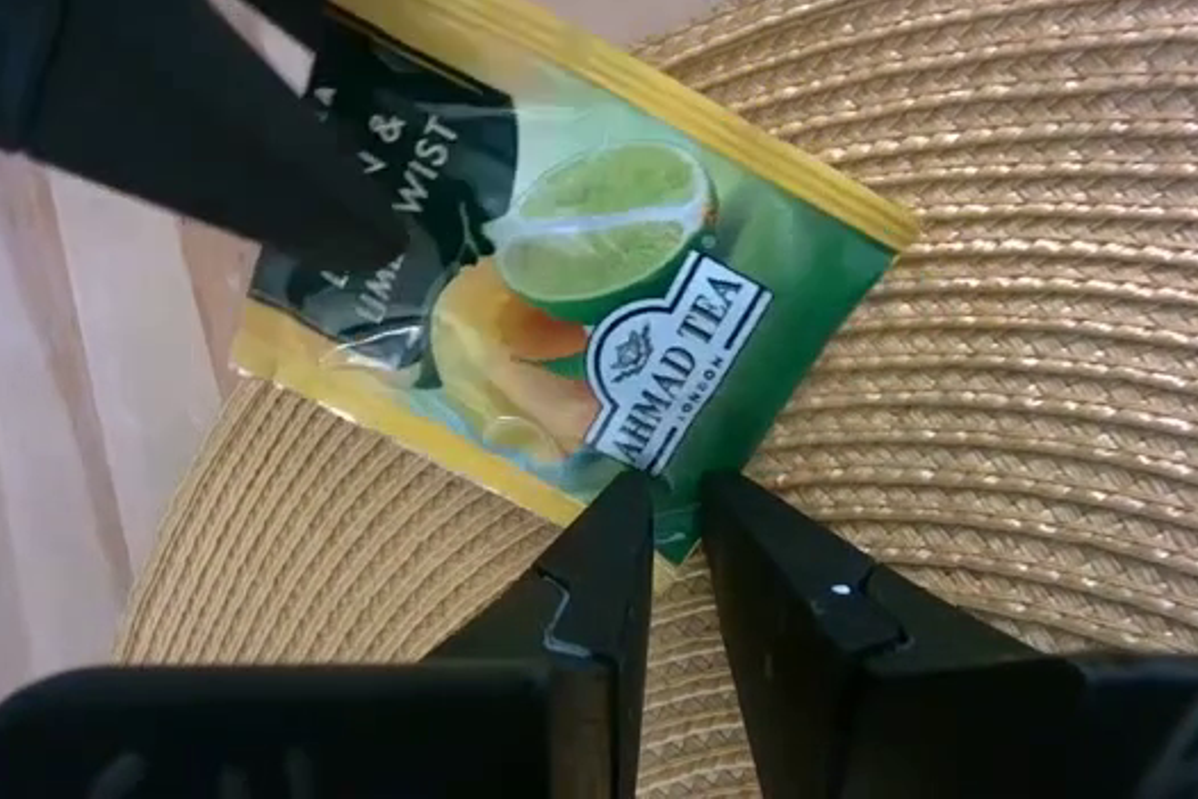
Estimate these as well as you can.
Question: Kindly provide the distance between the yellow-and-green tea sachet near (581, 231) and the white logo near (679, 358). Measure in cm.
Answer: 2.0 cm

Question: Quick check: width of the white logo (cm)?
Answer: 1.7 cm

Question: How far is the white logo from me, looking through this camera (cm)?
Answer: 9.2 cm

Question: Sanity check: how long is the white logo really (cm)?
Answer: 2.9 cm

